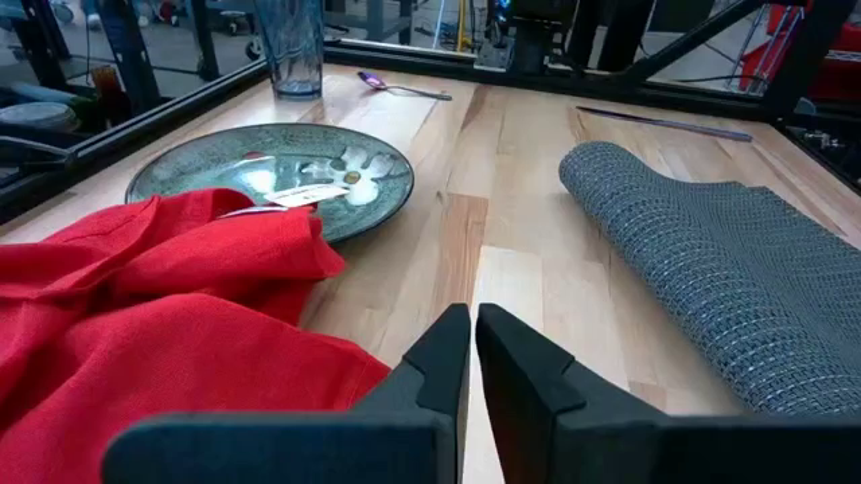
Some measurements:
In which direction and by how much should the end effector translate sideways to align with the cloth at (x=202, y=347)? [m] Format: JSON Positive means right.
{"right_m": -0.110}

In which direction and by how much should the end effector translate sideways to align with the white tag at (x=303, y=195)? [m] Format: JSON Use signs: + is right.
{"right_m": -0.110}

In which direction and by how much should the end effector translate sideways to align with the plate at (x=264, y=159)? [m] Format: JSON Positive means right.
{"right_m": -0.155}

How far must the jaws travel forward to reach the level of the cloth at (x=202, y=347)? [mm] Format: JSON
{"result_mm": 62}

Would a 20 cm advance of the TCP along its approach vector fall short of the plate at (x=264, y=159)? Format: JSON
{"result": true}

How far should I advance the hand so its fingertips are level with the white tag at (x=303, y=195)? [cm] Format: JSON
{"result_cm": 22.6}

